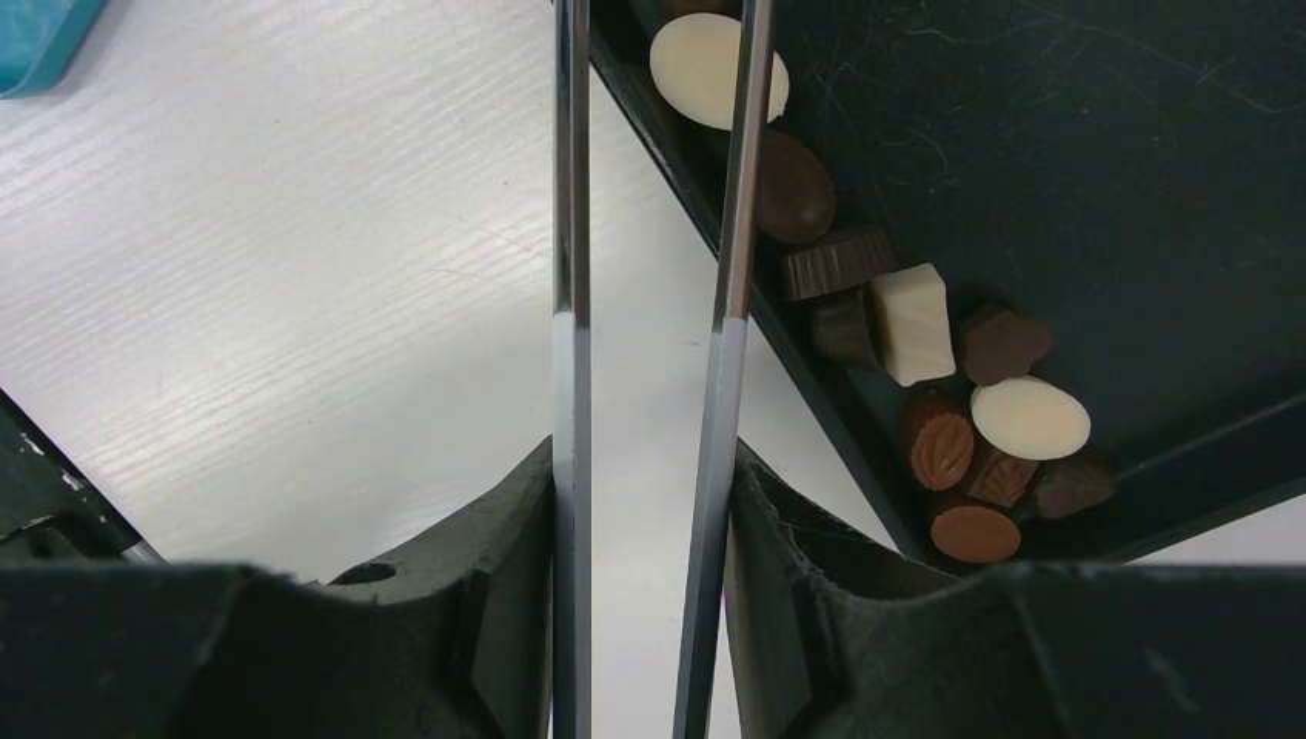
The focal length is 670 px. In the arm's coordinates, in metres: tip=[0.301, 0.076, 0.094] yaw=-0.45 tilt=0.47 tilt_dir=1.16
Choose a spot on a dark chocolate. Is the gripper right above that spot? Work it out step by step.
Dark chocolate: pixel (850, 257)
Going straight down, the gripper lands at: (651, 317)
Gap right in the image ≈ 0.060 m
Gap up in the image ≈ 0.027 m
Image right, in the arm's axes = (cos(yaw), sin(yaw)) = (cos(-0.45), sin(-0.45)) = (0.900, -0.435)
Image up, in the arm's axes = (-sin(yaw), cos(yaw)) = (0.435, 0.900)
Move = gap right × image right + gap up × image up = 0.060 × (0.900, -0.435) + 0.027 × (0.435, 0.900) = (0.066, -0.002) m
Goal = tip + move = (0.301, 0.076) + (0.066, -0.002) = (0.367, 0.074) m
Distance to move = √(0.066² + (-0.002)²) = 0.066 m
Lined up (within 0.02 m)? 0.066 ≥ 0.02, so no
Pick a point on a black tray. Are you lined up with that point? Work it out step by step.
Black tray: pixel (1063, 139)
Going straight down, the gripper lands at: (651, 317)
Gap right in the image ≈ 0.125 m
Gap up in the image ≈ 0.059 m
Image right, in the arm's axes = (cos(yaw), sin(yaw)) = (cos(-0.45), sin(-0.45)) = (0.900, -0.435)
Image up, in the arm's axes = (-sin(yaw), cos(yaw)) = (0.435, 0.900)
Move = gap right × image right + gap up × image up = 0.125 × (0.900, -0.435) + 0.059 × (0.435, 0.900) = (0.138, -0.001) m
Goal = tip + move = (0.301, 0.076) + (0.138, -0.001) = (0.439, 0.075) m
Distance to move = √(0.138² + (-0.001)²) = 0.138 m
Lined up (within 0.02 m)? 0.138 ≥ 0.02, so no
